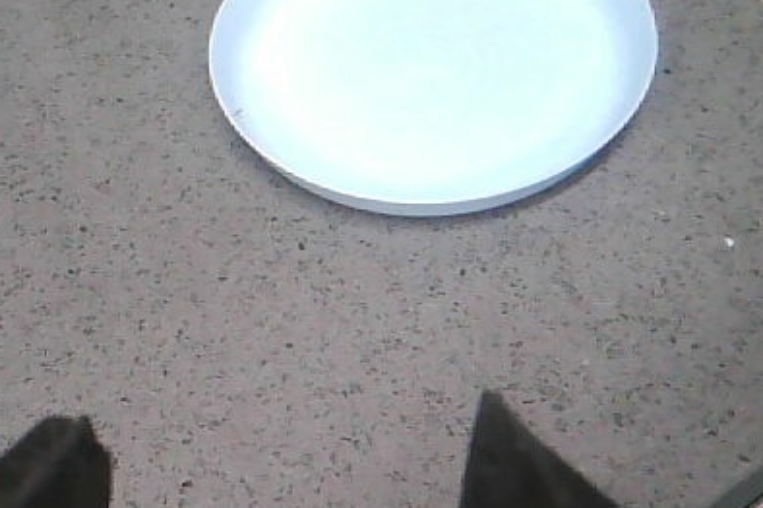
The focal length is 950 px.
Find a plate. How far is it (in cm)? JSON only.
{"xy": [436, 51], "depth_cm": 41.0}
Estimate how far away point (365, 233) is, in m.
0.364
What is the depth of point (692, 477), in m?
0.298
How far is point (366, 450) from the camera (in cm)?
31.4
